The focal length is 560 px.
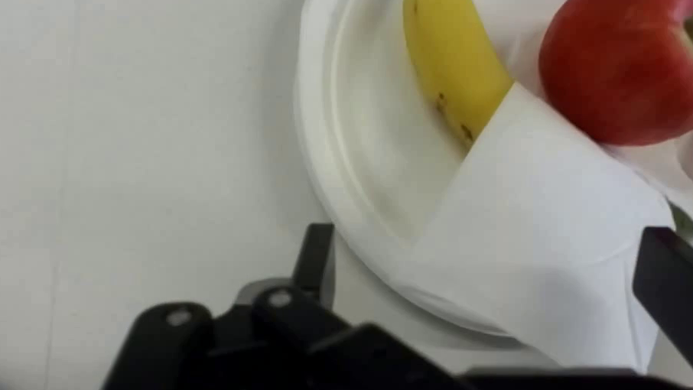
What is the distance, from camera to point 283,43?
10.28 inches

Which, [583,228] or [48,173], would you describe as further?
[48,173]

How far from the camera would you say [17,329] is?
256mm

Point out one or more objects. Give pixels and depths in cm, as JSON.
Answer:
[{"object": "white paper towel", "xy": [535, 247], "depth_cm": 19.0}, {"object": "apple", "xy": [639, 55], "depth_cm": 20.3}, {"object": "banana", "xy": [453, 48], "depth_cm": 23.6}, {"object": "plate", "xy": [317, 95], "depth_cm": 24.8}]

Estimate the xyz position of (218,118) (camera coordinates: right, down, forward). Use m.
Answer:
(-0.058, -0.035, 0.260)

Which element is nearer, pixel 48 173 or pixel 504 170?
pixel 504 170

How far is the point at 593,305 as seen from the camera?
0.18 metres

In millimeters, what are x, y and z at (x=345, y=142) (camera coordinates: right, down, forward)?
(0, -24, 256)

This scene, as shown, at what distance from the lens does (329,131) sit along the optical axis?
0.820 feet

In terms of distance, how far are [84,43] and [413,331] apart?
199mm

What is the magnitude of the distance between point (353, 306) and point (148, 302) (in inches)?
3.68

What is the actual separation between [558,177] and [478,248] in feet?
0.14

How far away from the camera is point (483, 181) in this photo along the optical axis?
200 millimetres

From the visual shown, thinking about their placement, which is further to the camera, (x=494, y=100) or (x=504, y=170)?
(x=494, y=100)

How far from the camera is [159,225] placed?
0.850 feet

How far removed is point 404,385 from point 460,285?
110 mm

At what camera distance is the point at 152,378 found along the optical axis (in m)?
0.09

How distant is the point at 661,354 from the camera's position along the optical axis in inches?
10.86
